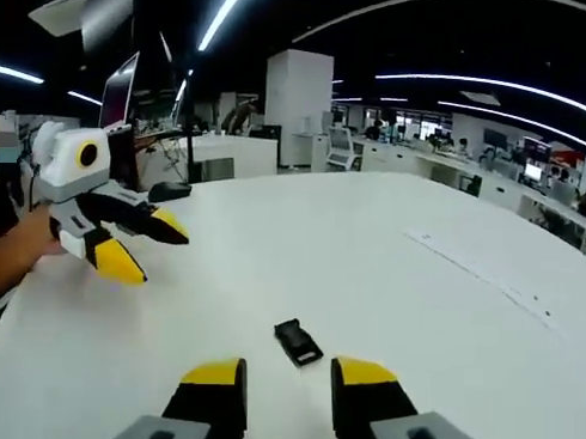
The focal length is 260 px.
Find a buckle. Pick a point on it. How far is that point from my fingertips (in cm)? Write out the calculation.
Where the fingertips would meet: at (312, 357), depth ≈ 12.8 cm
Buckle: at (297, 341), depth ≈ 17.1 cm
Ahead = object depth - fingertip depth = 17.1 - 12.8 = 4.3 cm
Right of the fingertips ≈ -0.7 cm
Down from the fingertips ≈ 0.6 cm
Distance = √(ahead² + right² + down²) = √(4.3² + (-0.7)² + 0.6²) = 4.4 cm
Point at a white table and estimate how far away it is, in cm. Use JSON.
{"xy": [483, 361], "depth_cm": 14.8}
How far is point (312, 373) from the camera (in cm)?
15.5
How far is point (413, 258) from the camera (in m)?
0.294
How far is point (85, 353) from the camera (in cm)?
14.2
